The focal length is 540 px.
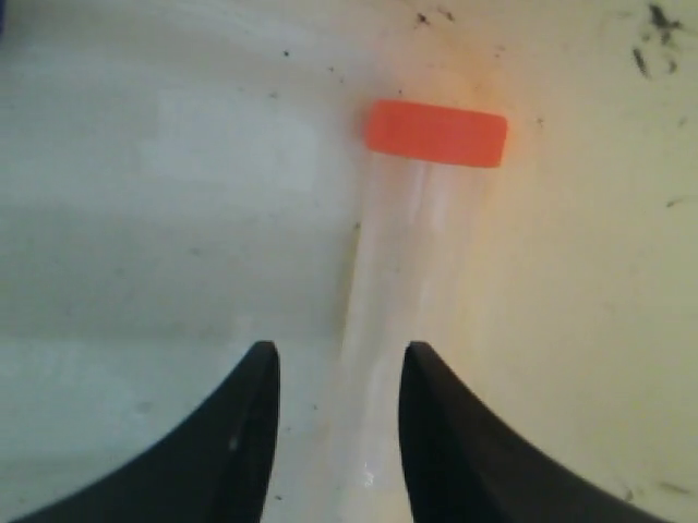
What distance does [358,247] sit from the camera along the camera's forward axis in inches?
5.91

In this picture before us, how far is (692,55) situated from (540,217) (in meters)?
0.049

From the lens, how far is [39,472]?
13.0cm

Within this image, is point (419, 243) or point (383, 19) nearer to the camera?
point (383, 19)

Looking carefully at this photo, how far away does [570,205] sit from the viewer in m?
0.123

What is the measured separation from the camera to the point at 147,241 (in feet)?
0.424

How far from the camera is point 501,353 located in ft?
0.466

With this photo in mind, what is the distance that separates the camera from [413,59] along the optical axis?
0.140 m

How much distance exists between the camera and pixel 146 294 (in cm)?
13.1

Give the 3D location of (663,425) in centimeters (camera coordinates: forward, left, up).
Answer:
(10.3, -6.0, -3.5)

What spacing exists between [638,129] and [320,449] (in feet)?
0.389

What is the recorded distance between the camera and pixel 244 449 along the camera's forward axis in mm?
76

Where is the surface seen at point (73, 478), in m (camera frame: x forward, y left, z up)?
(0.134, 0.067, -0.059)

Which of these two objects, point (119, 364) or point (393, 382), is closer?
point (119, 364)

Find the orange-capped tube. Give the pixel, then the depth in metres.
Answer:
[382, 274], 0.154 metres

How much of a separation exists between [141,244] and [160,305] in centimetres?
1.6

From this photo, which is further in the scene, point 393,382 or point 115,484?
point 393,382

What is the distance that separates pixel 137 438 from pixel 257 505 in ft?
0.226
